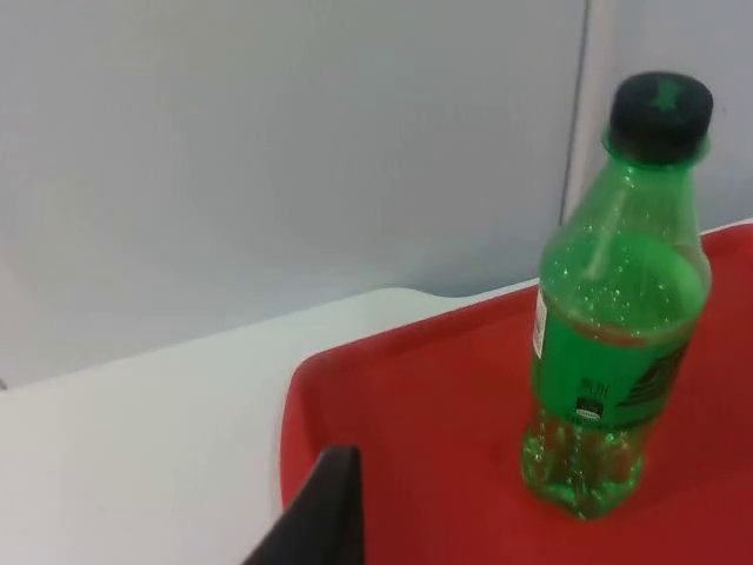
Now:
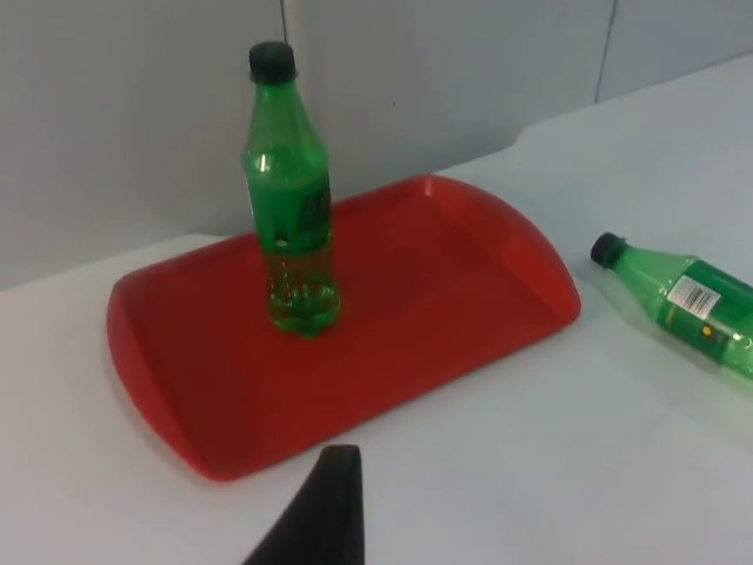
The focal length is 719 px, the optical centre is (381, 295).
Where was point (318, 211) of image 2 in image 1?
[668, 372]
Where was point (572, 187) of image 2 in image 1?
out of view
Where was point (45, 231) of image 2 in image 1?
[210, 282]
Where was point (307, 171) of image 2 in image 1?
[674, 316]
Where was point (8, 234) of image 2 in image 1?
[161, 286]
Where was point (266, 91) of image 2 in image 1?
[631, 175]
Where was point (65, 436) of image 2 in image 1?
out of view
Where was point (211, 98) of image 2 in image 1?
[461, 103]
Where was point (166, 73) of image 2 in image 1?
[401, 68]
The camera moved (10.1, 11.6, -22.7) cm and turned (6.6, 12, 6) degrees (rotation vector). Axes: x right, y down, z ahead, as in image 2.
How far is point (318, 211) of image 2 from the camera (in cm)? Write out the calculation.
In image 1: (668, 372)
Lens distortion: small
With the camera's turn undone = (668, 372) rotated by (-6.6, -12, -6) degrees = (518, 428)
Disparity in y = 428 - 211 = 217 px
Pixels from centre = 428 - 295 = 133 px
Depth = (focal length * move down - pixels from centre * move ahead) / disparity = (719 * 11.6 - 133 * (-22.7)) / 217 = (8340.4 - (-3019.1)) / 217 = 11359.5 / 217 = 52.3 cm
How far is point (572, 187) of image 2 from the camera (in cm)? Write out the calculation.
In image 1: out of view, so can't triangulate
Depth ≈ 77.7 cm
